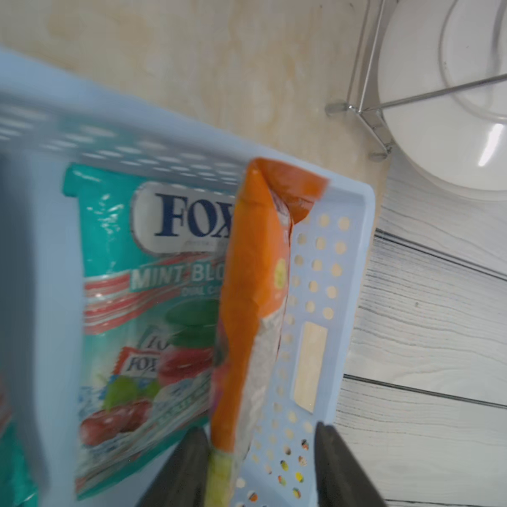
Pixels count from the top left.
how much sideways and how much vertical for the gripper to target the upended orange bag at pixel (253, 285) 0.3 cm left and 5.0 cm up should do it.
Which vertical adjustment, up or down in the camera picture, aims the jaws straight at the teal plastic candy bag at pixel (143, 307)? Shift up.
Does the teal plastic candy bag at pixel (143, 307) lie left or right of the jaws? Left, that's it.
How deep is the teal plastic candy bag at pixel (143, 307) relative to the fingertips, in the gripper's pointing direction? The teal plastic candy bag at pixel (143, 307) is 5.2 cm ahead.
